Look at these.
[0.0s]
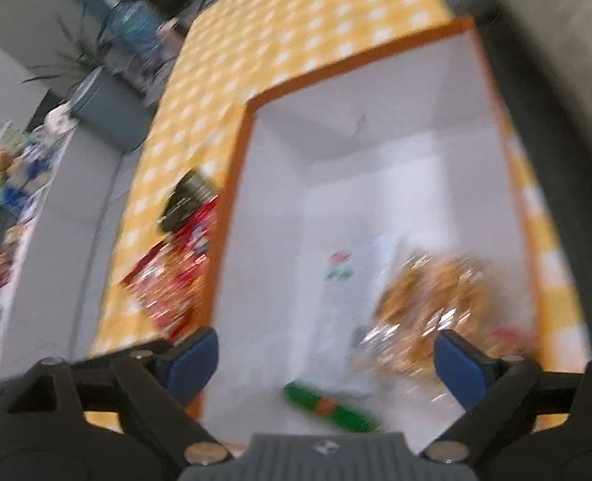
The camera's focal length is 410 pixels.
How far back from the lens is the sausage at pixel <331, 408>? Around 28.6 centimetres.
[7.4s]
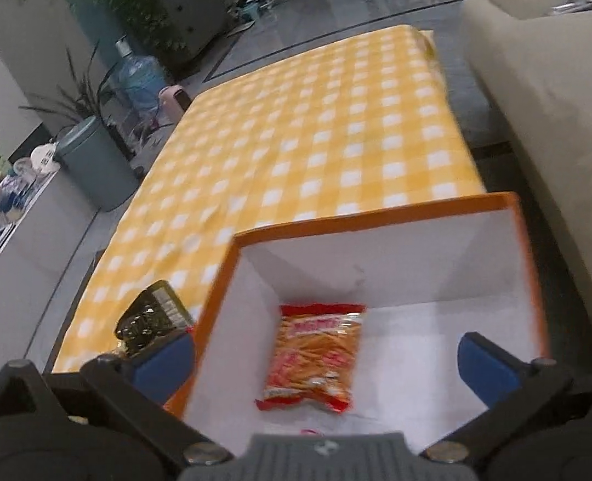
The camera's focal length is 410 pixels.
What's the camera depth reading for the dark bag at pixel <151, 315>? Around 43.7 centimetres.
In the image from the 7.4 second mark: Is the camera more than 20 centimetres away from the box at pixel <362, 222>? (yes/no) Yes.
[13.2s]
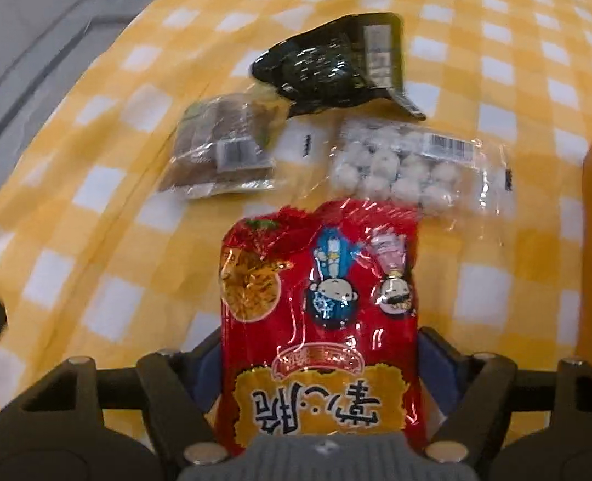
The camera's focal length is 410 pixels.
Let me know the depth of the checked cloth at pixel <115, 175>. Around 22.6 centimetres.
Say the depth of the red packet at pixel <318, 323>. Around 11.4 centimetres.
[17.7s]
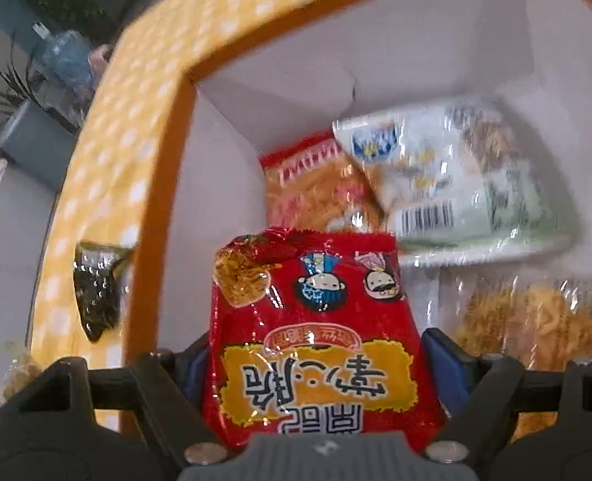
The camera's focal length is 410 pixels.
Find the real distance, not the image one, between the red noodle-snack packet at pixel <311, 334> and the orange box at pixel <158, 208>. Around 10.9 centimetres.
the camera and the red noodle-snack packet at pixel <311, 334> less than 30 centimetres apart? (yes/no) Yes.
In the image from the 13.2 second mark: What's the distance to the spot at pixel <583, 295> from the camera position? Around 17.3 centimetres.
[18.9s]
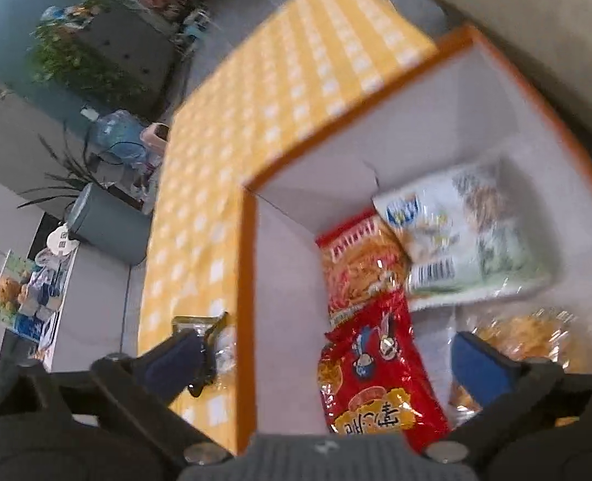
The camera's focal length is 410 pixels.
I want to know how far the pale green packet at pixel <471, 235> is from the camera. Around 26.2 centimetres.
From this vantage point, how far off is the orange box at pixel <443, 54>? Around 24.8 centimetres.
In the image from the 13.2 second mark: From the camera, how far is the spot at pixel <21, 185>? Around 22.4 centimetres.
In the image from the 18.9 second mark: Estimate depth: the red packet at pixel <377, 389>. Around 24.9 centimetres.
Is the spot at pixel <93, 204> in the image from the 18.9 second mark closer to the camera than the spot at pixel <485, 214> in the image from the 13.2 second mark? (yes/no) No.
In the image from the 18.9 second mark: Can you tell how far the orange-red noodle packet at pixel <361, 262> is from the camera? Around 31.7 centimetres.
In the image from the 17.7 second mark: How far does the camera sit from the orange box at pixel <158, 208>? Around 18.8 centimetres.
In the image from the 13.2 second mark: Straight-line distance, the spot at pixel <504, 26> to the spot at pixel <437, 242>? Around 24.6 centimetres.
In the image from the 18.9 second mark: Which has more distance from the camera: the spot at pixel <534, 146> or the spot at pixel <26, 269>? The spot at pixel <26, 269>.
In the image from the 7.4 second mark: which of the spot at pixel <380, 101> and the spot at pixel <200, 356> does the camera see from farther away The spot at pixel <380, 101>.
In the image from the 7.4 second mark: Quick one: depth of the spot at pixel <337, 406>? Around 28.3 centimetres.
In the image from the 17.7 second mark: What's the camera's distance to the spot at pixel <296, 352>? Around 11.1 centimetres.
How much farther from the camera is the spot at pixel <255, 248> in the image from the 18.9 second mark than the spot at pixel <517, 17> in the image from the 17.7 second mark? 10.5 centimetres.
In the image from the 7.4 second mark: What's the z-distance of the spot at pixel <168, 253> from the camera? Around 56.4 centimetres.
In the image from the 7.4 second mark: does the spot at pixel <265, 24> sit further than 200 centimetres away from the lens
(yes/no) Yes.
